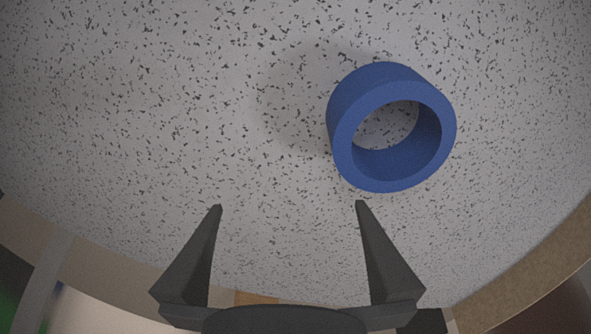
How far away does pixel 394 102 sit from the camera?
21.5 cm

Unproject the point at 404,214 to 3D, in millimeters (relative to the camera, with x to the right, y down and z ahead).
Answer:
(142, 62, 312)

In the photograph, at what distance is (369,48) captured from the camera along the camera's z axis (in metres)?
0.185

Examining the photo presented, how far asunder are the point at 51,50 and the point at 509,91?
48.3 cm

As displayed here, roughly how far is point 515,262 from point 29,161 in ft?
3.471

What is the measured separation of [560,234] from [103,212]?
37.98 inches

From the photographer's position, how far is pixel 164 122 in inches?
8.85

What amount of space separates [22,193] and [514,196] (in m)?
0.872

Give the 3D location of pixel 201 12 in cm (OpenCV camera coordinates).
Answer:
(-7.3, -11.9, 16.5)

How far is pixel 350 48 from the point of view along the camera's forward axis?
18.6 cm

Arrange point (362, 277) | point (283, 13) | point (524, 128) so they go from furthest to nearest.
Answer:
point (362, 277)
point (524, 128)
point (283, 13)

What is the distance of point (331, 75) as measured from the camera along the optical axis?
0.660ft

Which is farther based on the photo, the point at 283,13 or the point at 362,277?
the point at 362,277

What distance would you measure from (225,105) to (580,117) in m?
0.482

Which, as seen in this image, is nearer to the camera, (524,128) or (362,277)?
(524,128)

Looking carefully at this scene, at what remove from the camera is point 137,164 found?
255mm

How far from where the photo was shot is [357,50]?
0.187 m

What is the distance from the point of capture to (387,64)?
18.3 centimetres

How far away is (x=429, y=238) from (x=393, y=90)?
11.40 inches

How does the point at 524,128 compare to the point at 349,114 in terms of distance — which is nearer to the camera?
the point at 349,114

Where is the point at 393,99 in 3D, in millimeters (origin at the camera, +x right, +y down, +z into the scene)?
(67, -47, 163)

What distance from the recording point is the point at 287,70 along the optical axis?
198 mm

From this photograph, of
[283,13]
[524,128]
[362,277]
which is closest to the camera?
[283,13]
